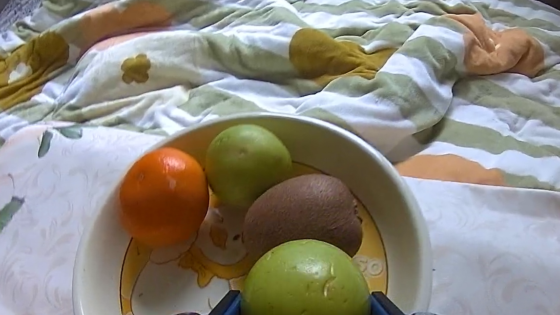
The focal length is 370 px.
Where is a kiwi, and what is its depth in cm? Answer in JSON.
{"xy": [313, 205], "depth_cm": 17.7}
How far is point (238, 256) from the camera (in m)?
0.208
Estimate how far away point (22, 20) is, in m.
0.699
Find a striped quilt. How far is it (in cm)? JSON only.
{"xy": [470, 82], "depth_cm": 56.9}
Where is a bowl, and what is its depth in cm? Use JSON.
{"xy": [134, 283], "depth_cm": 20.0}
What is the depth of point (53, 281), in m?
0.209
